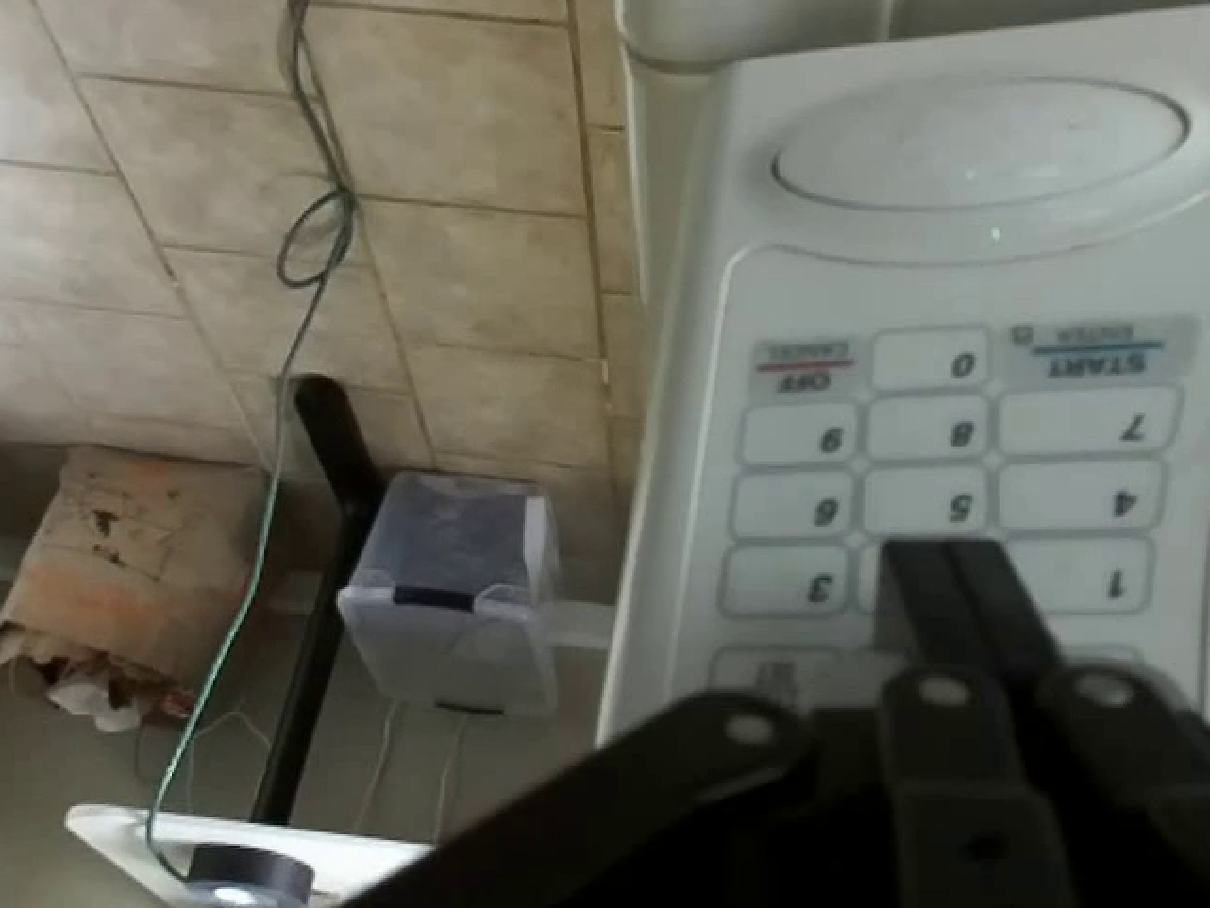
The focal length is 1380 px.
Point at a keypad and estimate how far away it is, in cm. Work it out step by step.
Position in the image: (924, 503)
Opposite edges: (738, 446), (1164, 488)
Span in pixels = sqrt((1164 - 738)**2 + (488 - 446)**2) = 428 px
Real span ~ 6.0 cm
Depth = focal length * real span / span in pixels = 1380 * 6.0 / 428 = 19.3 cm
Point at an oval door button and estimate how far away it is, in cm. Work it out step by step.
Position in the image: (978, 144)
Opposite edges: (776, 149), (1183, 137)
Span in pixels = sqrt((1183 - 776)**2 + (149 - 137)**2) = 407 px
Real span ~ 6.4 cm
Depth = focal length * real span / span in pixels = 1380 * 6.4 / 407 = 21.7 cm
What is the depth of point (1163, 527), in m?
0.18
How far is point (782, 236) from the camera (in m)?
0.22
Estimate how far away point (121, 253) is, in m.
1.98
